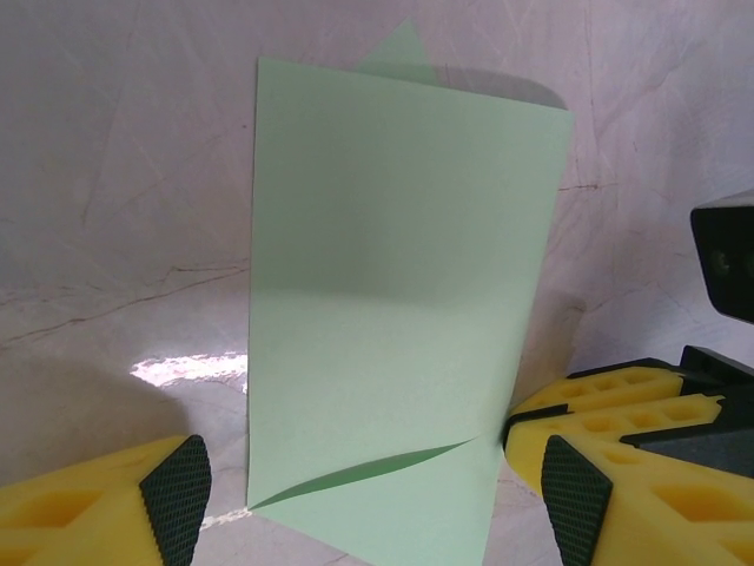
### What's the fingertip-to-target distance if the target is the paper located at (404, 195), in metres?
0.058

